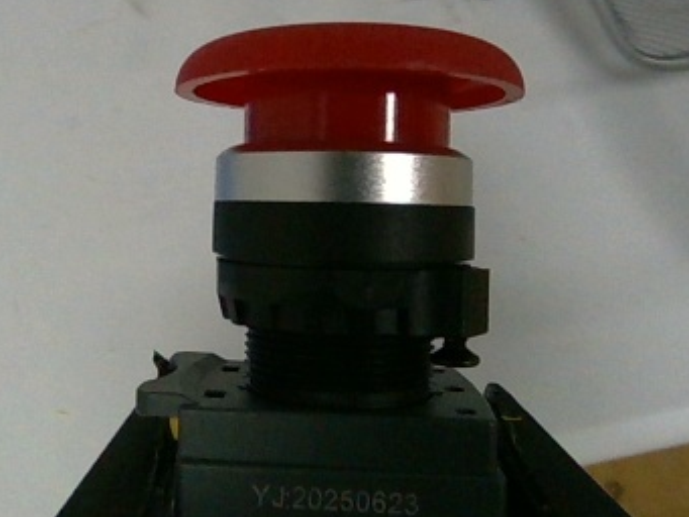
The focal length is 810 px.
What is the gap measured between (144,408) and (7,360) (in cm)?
22.9

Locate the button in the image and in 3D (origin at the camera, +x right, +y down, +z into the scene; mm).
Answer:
(344,217), at (0, -4, 79)

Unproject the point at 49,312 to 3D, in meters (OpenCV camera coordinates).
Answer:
(-0.112, 0.021, 0.297)

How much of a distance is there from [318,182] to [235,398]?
2.3 cm

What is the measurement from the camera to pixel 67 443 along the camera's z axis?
27.7cm

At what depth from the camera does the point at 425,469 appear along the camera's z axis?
78mm

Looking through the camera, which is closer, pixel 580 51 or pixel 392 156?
pixel 392 156

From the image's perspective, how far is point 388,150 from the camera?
8.0 centimetres

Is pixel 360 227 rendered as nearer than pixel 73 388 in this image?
Yes

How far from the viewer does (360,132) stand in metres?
0.081

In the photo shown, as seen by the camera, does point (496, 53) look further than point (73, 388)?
No

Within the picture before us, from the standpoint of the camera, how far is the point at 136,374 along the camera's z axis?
289 mm

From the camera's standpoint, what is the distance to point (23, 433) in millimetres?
278

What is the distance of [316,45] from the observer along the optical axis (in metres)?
0.076

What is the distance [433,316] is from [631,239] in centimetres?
25.6

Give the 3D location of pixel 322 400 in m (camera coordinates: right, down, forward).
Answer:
(-0.002, 0.014, 0.082)

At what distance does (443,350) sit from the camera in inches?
3.45

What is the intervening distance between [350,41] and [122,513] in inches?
1.92
